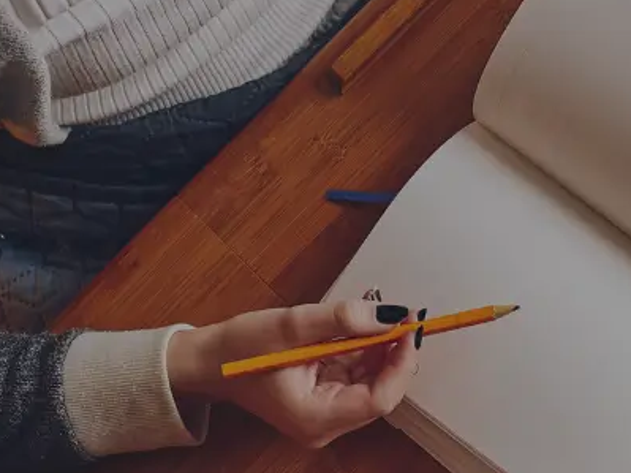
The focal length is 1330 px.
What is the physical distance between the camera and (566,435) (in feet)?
2.15

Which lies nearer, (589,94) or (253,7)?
(589,94)

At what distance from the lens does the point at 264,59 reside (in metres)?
0.82

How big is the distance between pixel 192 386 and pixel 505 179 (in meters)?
0.20

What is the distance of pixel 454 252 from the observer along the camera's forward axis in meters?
0.68

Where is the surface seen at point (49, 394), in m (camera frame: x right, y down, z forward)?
(-0.14, 0.08, 0.72)

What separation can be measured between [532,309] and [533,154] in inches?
3.3

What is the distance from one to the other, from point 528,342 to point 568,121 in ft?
0.38

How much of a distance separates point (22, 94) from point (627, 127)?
318 mm

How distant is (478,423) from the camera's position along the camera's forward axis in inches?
26.1

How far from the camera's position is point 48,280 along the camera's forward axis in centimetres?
86

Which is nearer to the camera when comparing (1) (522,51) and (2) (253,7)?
(1) (522,51)

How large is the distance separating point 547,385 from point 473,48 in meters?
0.19

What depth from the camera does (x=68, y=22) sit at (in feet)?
2.28

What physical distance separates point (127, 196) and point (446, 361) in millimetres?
282

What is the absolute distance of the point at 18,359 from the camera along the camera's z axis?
0.75m

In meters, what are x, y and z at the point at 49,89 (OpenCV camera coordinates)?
(-0.14, -0.08, 0.73)

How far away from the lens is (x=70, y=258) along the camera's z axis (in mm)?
877

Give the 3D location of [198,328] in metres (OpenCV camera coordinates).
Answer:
(-0.06, 0.05, 0.73)

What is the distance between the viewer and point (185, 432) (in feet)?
2.31
